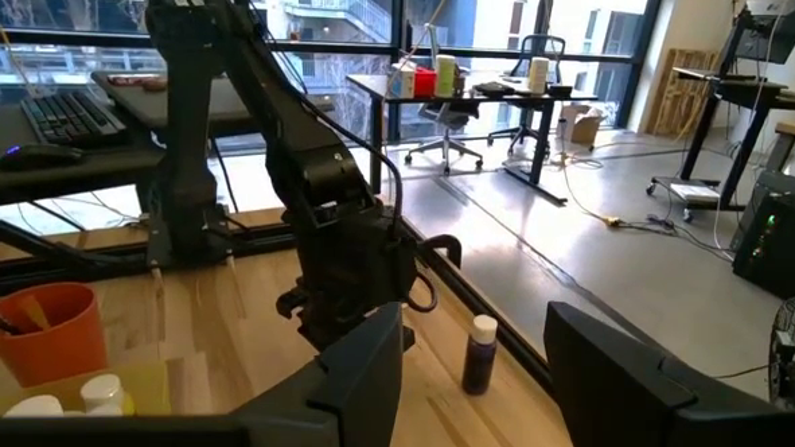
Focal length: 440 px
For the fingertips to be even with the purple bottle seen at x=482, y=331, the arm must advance 0.322 m.
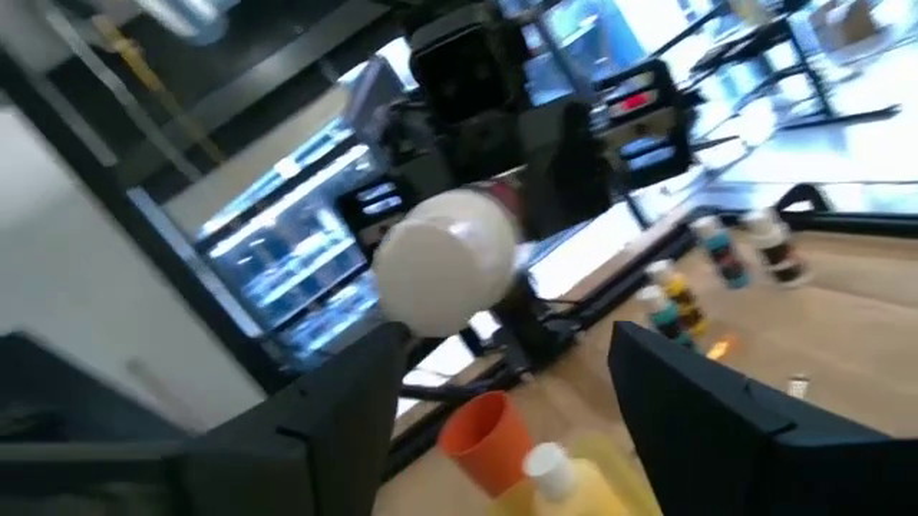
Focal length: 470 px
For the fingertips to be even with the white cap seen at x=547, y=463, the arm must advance 0.133 m.
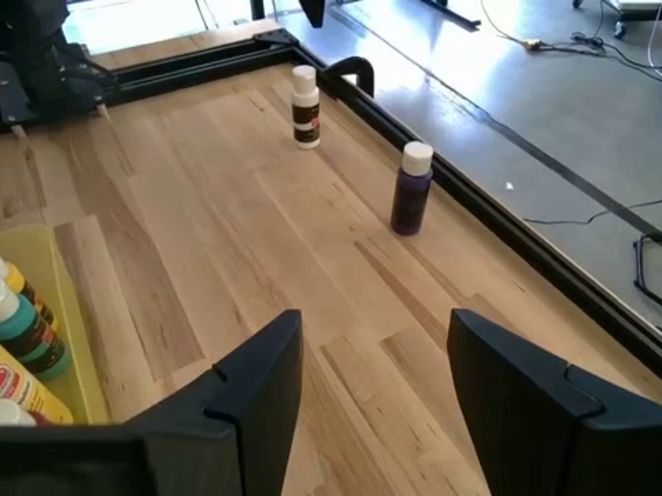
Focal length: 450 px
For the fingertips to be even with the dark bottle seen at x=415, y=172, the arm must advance 0.323 m.
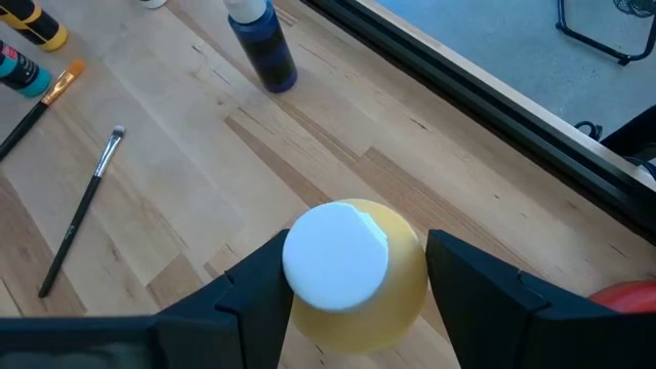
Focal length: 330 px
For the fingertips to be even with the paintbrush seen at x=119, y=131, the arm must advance 0.213 m.
